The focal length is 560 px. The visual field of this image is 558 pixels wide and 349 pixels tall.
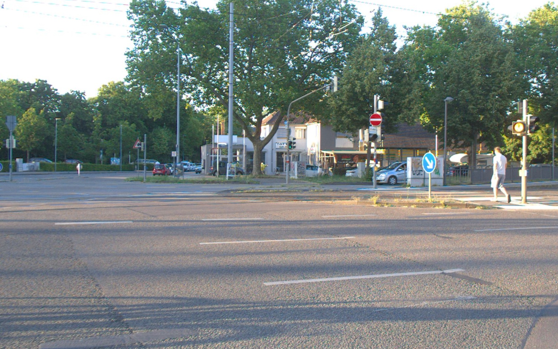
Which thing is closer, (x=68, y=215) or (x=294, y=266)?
(x=294, y=266)

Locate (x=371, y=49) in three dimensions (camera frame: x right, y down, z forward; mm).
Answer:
(6613, -8496, 39902)

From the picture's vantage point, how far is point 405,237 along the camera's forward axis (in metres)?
9.49

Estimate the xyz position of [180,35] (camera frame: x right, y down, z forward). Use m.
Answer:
(-7.65, -10.22, 43.05)

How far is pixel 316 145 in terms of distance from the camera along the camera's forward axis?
237ft

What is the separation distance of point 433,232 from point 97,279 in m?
6.11

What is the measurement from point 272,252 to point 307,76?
156 ft

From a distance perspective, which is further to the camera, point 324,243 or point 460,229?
point 460,229

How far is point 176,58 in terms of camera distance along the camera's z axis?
4464 centimetres

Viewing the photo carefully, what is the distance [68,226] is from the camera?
10026mm

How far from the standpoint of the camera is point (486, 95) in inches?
1737

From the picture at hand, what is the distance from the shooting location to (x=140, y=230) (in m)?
9.52

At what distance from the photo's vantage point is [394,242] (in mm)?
9008

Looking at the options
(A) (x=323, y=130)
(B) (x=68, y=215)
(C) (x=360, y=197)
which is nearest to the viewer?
(B) (x=68, y=215)

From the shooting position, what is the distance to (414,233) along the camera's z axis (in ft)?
32.2

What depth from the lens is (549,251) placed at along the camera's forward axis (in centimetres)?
843

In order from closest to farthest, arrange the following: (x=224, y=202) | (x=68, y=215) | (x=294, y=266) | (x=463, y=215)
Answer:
(x=294, y=266) < (x=68, y=215) < (x=463, y=215) < (x=224, y=202)

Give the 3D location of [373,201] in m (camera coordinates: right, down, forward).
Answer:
(2.64, 0.72, 15.65)

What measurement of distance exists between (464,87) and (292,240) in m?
39.0

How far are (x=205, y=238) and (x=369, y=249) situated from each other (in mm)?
2554

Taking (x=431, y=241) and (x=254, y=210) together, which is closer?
(x=431, y=241)

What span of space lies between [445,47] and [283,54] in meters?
15.0

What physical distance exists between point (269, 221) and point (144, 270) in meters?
4.73
